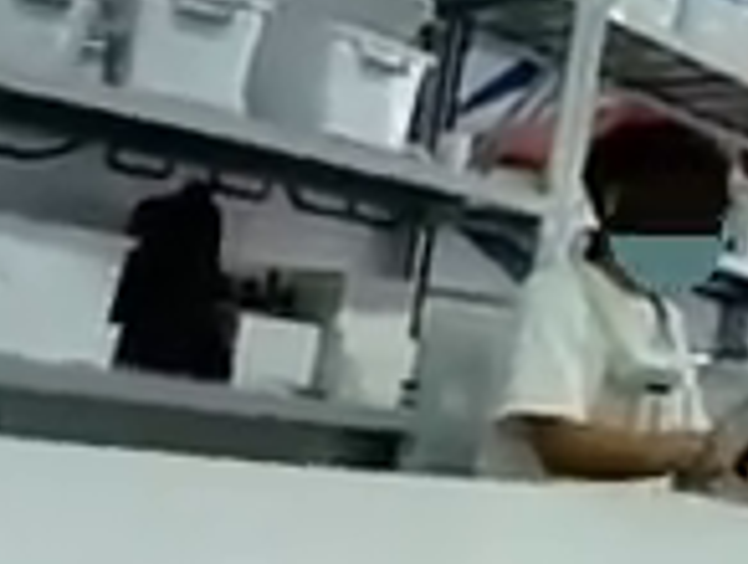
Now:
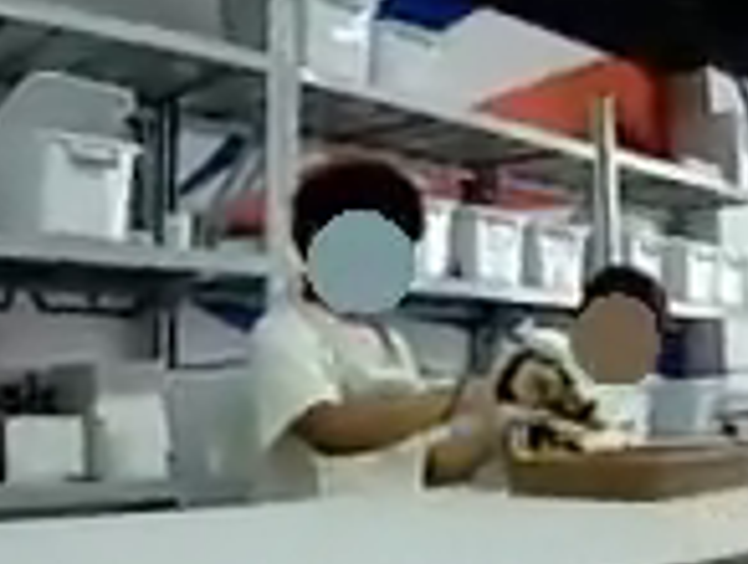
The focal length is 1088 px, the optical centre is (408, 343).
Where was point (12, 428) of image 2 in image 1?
[246, 326]
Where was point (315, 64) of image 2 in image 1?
[624, 3]
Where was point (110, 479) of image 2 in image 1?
[336, 398]
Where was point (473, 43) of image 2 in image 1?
out of view
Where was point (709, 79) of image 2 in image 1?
out of view
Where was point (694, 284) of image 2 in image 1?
out of view
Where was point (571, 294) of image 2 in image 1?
out of view
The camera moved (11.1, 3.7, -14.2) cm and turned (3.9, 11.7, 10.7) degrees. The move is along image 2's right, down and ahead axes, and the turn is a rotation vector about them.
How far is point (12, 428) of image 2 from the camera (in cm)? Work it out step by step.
In image 1: (246, 326)
Lens distortion: too large to triangulate
Depth by eye ≈ 261.1 cm
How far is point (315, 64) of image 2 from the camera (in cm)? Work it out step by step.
In image 1: (624, 3)
Lens distortion: too large to triangulate
Depth by eye ≈ 305.4 cm
